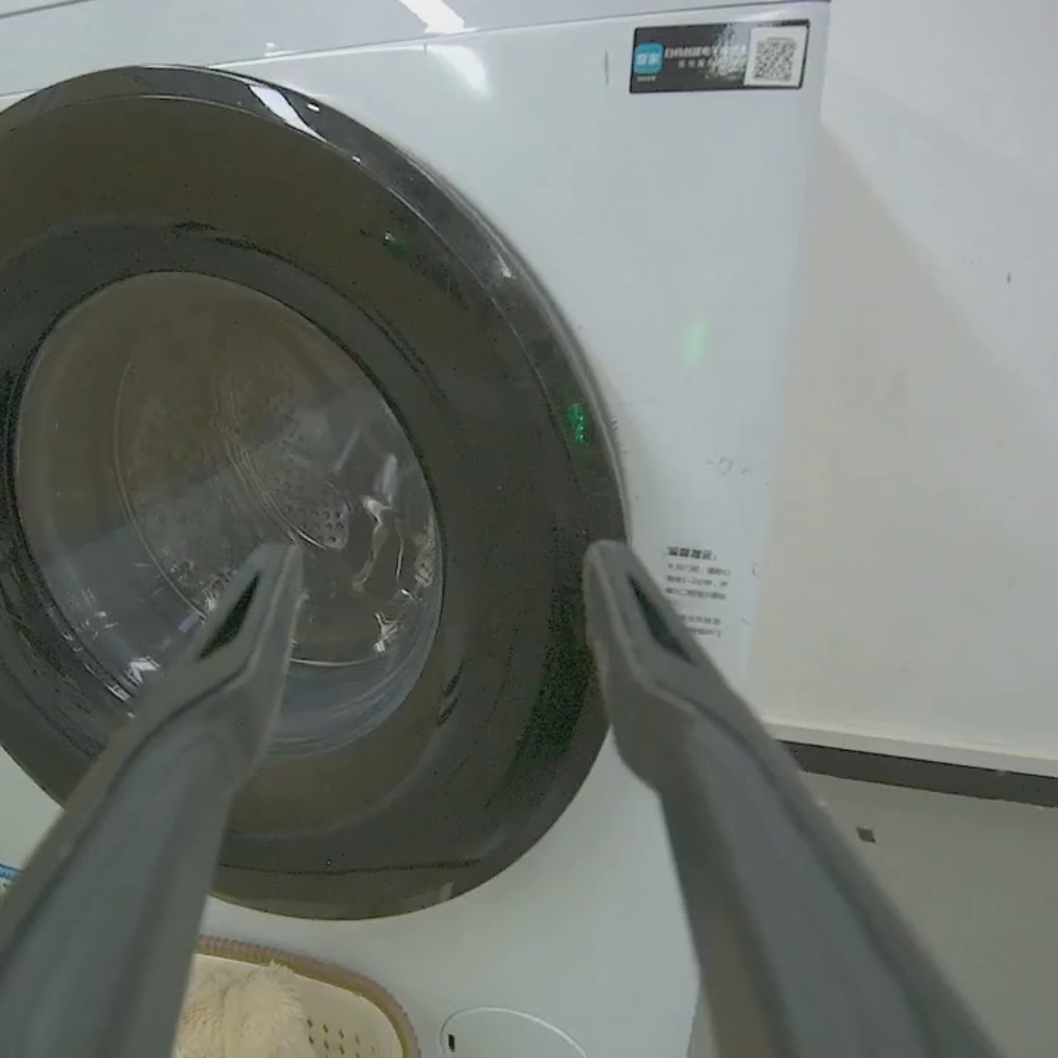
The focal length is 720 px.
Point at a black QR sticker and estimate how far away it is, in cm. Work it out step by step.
Pixel: (719, 55)
Edges: (633, 59), (804, 54)
Apparent span = sqrt((804 - 633)^2 + (59 - 54)^2) = 171 px
Physical span ≈ 6.6 cm
Depth = focal length * physical span / apparent span = 720 * 6.6 / 171 = 27.8 cm
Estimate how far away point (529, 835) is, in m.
0.374
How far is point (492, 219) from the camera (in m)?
0.330
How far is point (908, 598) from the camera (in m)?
0.801
